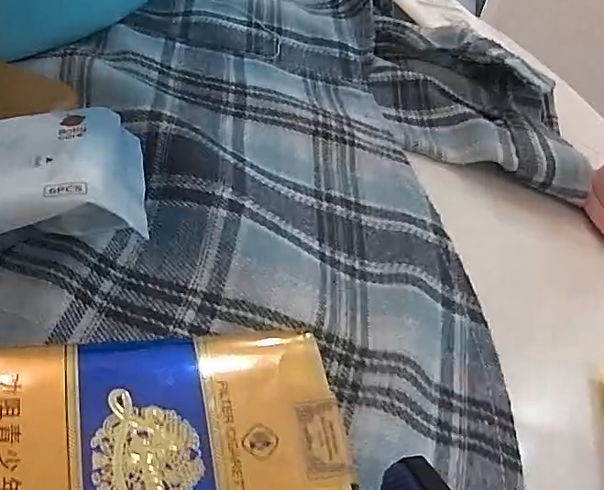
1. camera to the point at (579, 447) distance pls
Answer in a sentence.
The point at (579, 447) has a depth from the camera of 14.7cm.
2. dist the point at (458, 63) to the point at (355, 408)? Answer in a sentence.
A string stretched from the point at (458, 63) to the point at (355, 408) would measure 17.6cm.
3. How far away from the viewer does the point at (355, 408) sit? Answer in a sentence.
From the lens, the point at (355, 408) is about 13.5cm away.
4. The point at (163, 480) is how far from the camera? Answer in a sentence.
From the viewpoint of this photo, the point at (163, 480) is 9.2cm away.
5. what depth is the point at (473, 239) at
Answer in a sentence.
The point at (473, 239) sits 19.1cm from the camera.
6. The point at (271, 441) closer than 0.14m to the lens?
Yes
